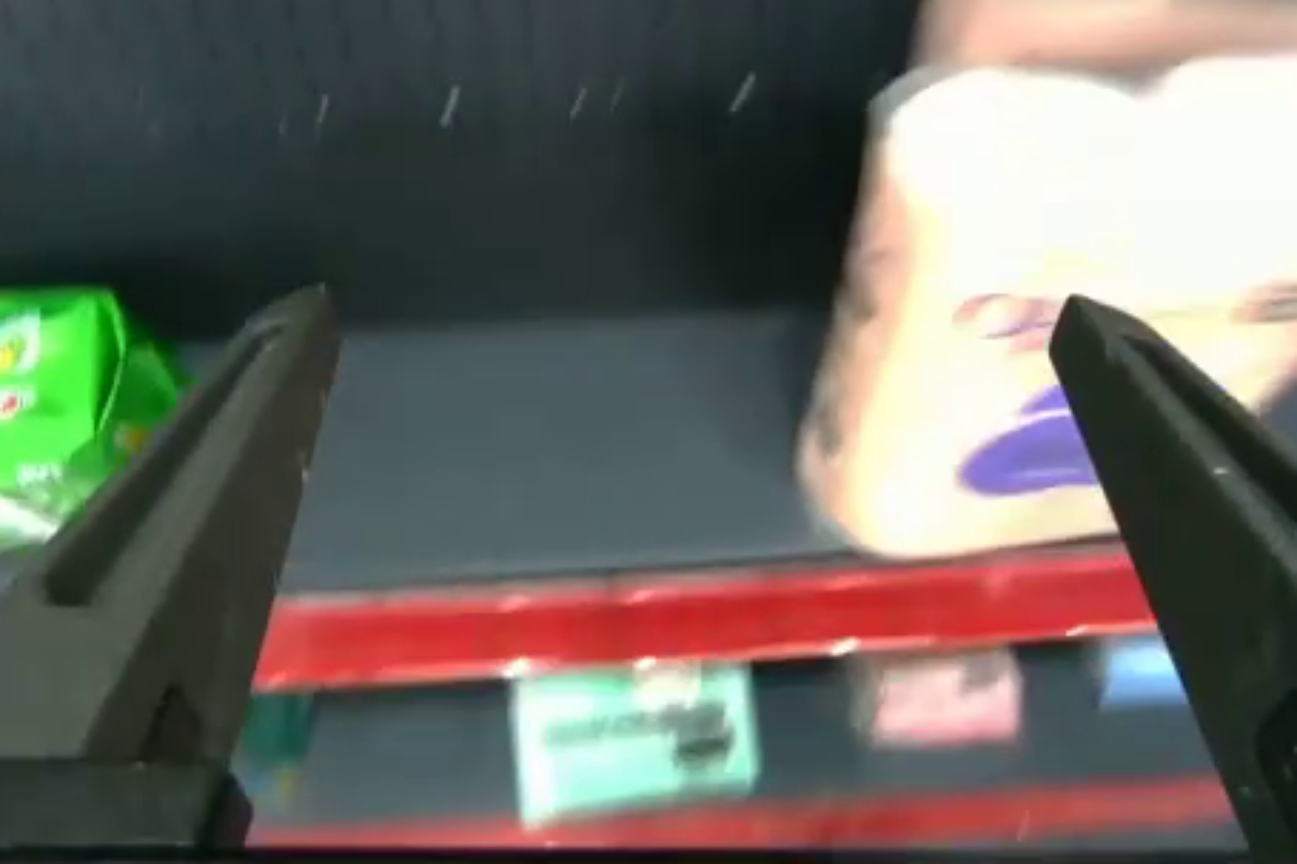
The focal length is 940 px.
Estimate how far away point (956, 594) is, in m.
0.382
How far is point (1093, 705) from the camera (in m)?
0.752
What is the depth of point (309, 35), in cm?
48.0
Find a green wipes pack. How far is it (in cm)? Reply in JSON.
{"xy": [637, 737], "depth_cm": 65.6}
